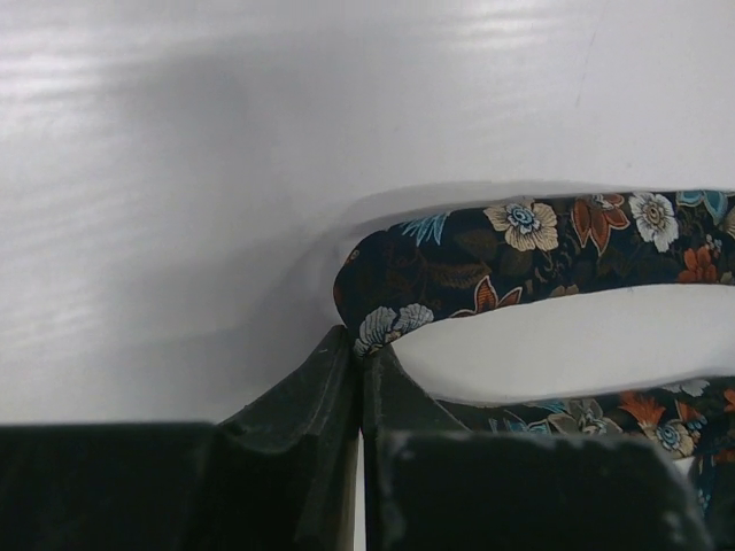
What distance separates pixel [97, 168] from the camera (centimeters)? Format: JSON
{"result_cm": 12.3}
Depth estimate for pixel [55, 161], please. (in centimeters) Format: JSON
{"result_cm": 12.0}
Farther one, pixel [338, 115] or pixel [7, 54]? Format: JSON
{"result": "pixel [338, 115]"}
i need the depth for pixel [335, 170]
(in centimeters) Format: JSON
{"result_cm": 14.2}
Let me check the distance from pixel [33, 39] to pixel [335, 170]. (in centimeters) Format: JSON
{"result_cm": 7.5}
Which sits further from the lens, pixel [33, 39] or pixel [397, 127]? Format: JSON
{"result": "pixel [397, 127]"}
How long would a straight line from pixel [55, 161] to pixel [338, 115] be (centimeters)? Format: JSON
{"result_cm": 7.1}
